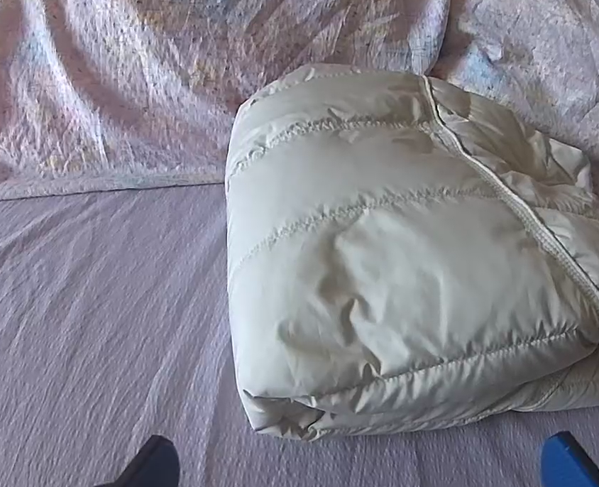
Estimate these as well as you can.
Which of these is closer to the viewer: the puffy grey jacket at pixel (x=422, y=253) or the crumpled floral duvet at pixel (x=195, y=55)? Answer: The nearer one is the puffy grey jacket.
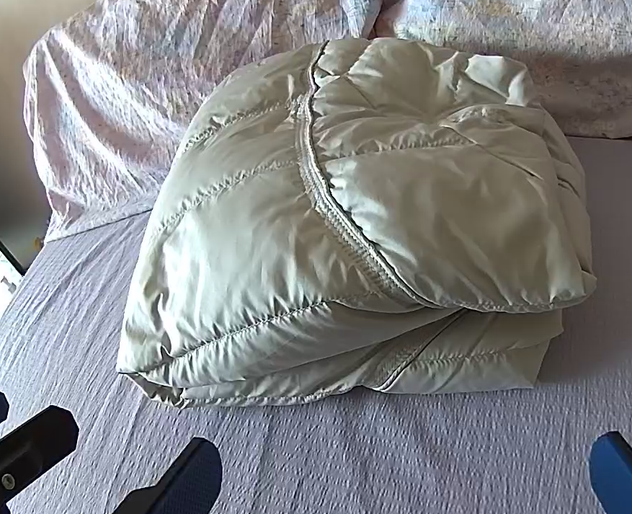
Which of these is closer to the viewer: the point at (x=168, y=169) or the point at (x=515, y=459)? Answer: The nearer one is the point at (x=515, y=459).
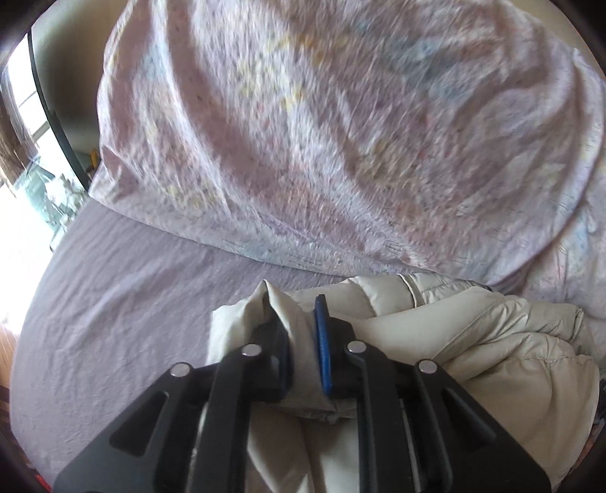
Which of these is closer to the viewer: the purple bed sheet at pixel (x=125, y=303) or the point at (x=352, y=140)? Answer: The nearer one is the point at (x=352, y=140).
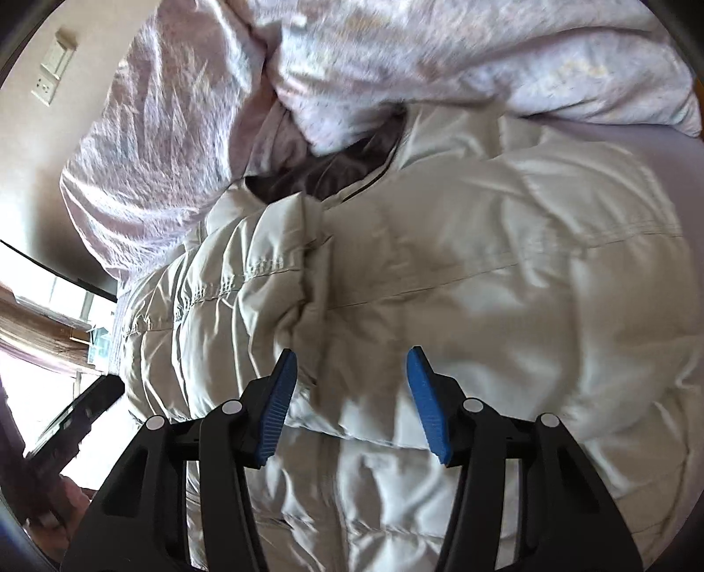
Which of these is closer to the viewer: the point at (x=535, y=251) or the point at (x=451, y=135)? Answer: The nearer one is the point at (x=535, y=251).
